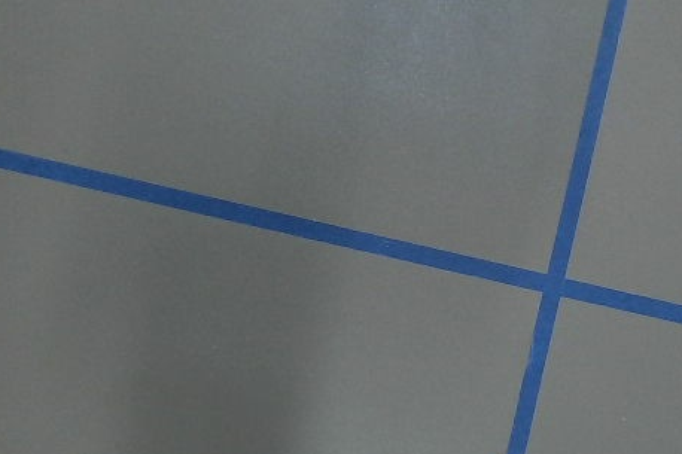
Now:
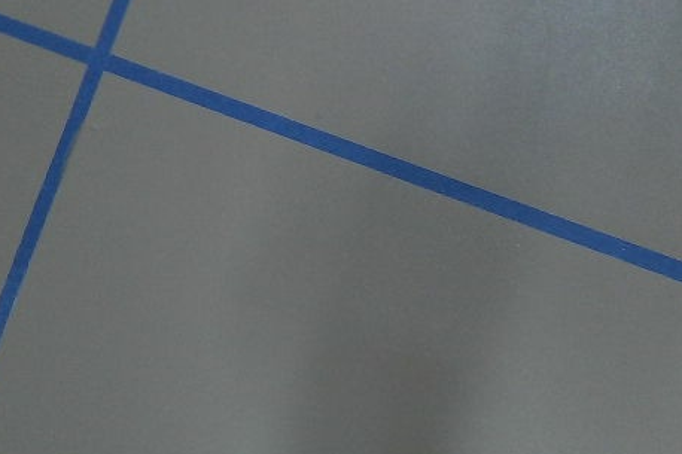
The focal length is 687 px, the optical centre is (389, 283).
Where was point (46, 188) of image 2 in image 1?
out of view
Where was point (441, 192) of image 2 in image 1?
[202, 211]
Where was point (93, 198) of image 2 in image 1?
out of view
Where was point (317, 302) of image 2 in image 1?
[88, 341]
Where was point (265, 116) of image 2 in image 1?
[2, 153]
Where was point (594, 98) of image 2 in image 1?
[340, 103]
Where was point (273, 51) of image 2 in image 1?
[0, 83]
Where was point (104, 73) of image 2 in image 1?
out of view
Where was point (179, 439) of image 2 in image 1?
out of view
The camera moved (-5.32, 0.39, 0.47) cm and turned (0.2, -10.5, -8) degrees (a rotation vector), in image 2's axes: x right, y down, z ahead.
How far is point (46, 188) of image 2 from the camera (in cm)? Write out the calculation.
Same point in image 1: out of view, so can't triangulate
Depth by eye ≈ 39.7 cm
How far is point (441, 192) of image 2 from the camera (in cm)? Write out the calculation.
Same point in image 1: (202, 211)
Lens distortion: small
Corrected for the turn = (202, 211) rotated by (-0.2, 10.5, 8) degrees = (343, 200)
Shift in x = 343 - 441 = -98 px
Pixels from centre = 343 - 389 = -46 px
Depth = (focal length * move right - pixels from centre * move ahead) / shift = (687 * (-5.32) - (-46) * 0.47) / (-98) = (-3654.84 - (-21.62)) / (-98) = -3633.22 / (-98) = 37.1 cm
